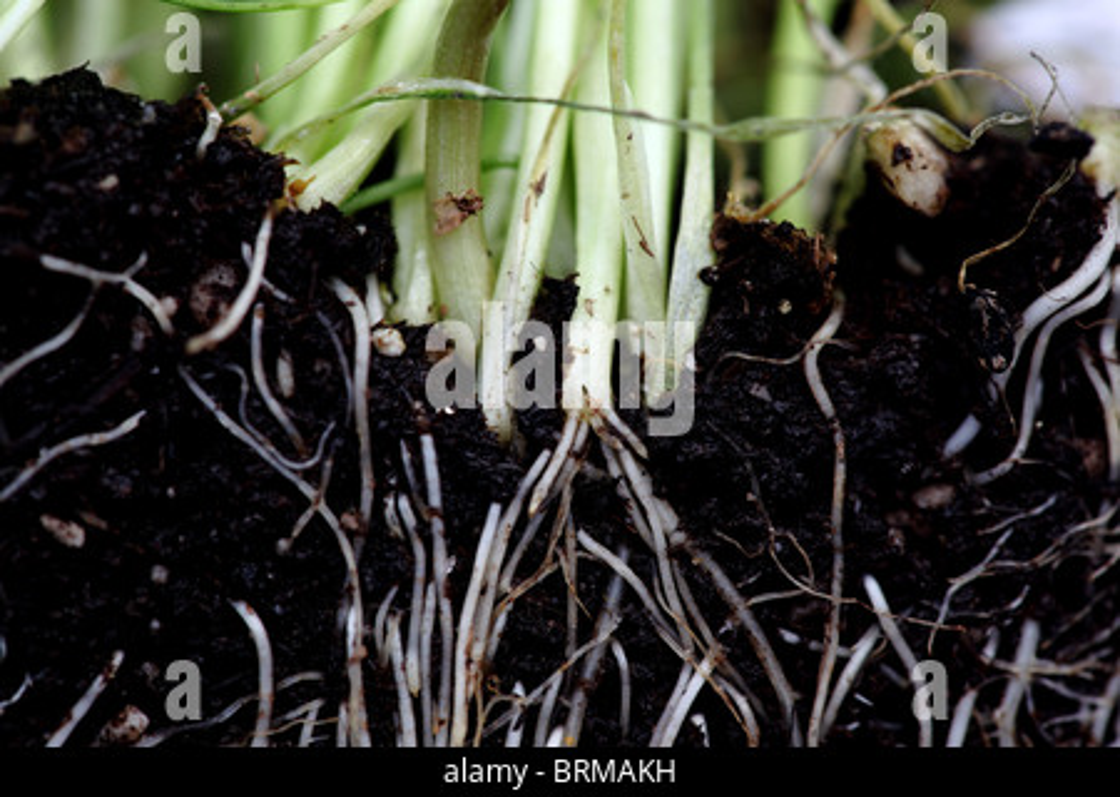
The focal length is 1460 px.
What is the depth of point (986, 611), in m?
0.135
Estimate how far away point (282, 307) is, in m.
0.123
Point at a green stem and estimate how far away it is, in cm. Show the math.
Location: (411, 235)
Endpoints: (411, 322), (419, 108)
Span in the image = sqrt((419 - 411)^2 + (322 - 108)^2) = 214 px
Actual span ≈ 2.0 cm
Depth = focal length * actual span / span in the image = 1460 * 2.0 / 214 = 13.6 cm
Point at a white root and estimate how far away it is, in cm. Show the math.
Location: (835, 516)
Endpoints: (815, 745), (840, 292)
Span in the image = sqrt((840 - 815)^2 + (745 - 292)^2) = 454 px
Actual span ≈ 4.1 cm
Depth = focal length * actual span / span in the image = 1460 * 4.1 / 454 = 13.2 cm
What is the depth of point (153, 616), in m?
0.124
